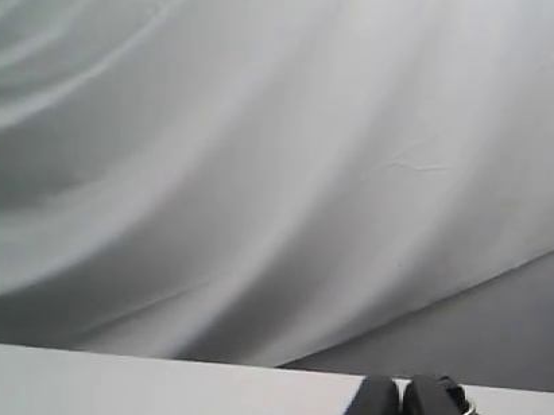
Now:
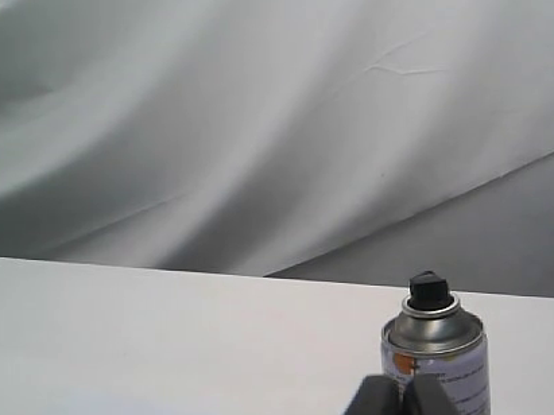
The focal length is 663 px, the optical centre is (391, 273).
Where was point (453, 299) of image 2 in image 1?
[469, 405]
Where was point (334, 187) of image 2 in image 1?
[351, 277]
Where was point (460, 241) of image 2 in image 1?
[475, 331]
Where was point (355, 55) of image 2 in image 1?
[373, 153]
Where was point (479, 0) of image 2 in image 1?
[491, 103]
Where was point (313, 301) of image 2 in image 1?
[327, 393]
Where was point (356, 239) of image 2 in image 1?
[372, 327]
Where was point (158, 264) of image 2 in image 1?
[174, 354]
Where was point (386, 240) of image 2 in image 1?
[401, 329]
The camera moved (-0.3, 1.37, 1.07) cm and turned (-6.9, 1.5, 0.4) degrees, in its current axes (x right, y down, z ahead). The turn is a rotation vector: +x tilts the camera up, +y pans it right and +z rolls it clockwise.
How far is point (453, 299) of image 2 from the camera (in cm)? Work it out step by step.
Same point in image 1: (469, 405)
Lens distortion: small
With the camera's turn undone = (469, 405) rotated by (6.9, -1.5, -0.4) degrees = (451, 323)
Disparity in y = 323 - 299 = 24 px
Pixels from centre = 323 - 273 = 50 px
Depth = (focal length * move down - pixels from centre * move ahead) / disparity = (663 * 1.37 - 50 * 1.07) / 24 = (908.31 - 53.5) / 24 = 854.81 / 24 = 35.6 cm
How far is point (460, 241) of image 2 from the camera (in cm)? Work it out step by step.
Same point in image 1: (475, 331)
Lens distortion: small
With the camera's turn undone = (475, 331) rotated by (6.9, -1.5, -0.4) degrees = (457, 250)
Disparity in y = 250 - 241 = 9 px, too small to triangulate
Depth by eye ≈ 102.2 cm
